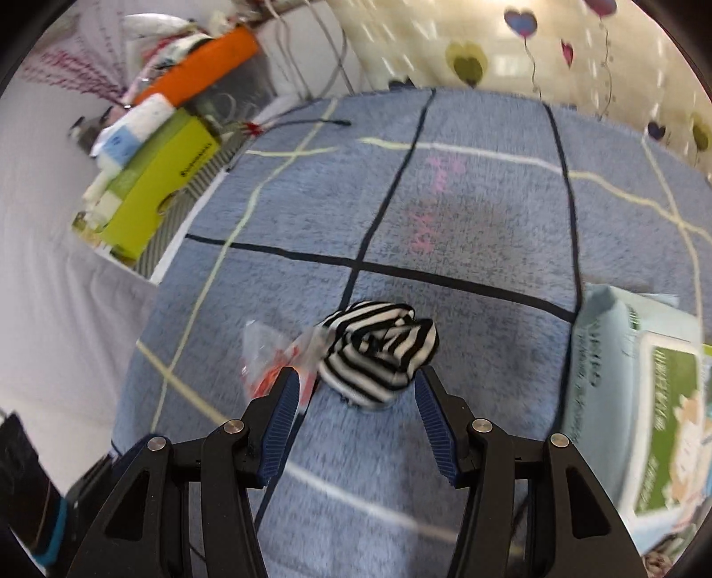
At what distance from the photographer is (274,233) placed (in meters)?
0.259

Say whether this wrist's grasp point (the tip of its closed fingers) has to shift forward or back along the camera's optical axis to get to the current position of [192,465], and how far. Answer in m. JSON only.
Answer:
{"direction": "back", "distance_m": 0.069}

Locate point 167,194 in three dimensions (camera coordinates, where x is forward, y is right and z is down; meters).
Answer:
(0.369, -0.328, -0.189)

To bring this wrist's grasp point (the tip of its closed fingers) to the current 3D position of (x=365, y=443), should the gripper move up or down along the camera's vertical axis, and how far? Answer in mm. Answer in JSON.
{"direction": "down", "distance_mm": 53}

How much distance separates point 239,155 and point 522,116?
41.9cm

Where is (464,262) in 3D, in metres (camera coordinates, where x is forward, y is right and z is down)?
(0.183, 0.078, -0.028)

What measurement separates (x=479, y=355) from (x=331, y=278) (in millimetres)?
123

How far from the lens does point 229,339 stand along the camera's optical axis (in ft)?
0.739

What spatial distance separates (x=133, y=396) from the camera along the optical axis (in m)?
0.245

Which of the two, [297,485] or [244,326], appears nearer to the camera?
[297,485]

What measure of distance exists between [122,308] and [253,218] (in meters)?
0.954

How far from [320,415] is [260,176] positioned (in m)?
0.296

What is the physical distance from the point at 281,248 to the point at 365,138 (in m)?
0.169

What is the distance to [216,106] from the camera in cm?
39.1

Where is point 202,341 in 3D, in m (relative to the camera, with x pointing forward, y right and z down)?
(0.237, -0.149, 0.038)

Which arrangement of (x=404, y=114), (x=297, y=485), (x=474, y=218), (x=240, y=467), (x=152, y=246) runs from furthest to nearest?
(x=152, y=246) > (x=404, y=114) > (x=474, y=218) > (x=297, y=485) > (x=240, y=467)

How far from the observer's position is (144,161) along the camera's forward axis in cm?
30.7

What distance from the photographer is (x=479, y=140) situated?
0.230m

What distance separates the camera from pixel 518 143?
21.4 centimetres

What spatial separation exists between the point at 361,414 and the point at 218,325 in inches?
6.27

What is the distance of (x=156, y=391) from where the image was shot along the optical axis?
23.4cm

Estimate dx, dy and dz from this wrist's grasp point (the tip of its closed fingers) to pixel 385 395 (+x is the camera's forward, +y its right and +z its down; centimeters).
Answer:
(1.3, 1.5, 1.4)

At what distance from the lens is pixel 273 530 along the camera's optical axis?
0.145 meters

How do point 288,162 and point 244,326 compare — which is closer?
point 244,326

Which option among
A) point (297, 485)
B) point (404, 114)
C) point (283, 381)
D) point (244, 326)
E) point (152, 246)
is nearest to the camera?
point (283, 381)

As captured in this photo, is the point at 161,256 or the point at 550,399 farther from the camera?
the point at 161,256

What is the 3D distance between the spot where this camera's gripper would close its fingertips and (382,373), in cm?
1.8
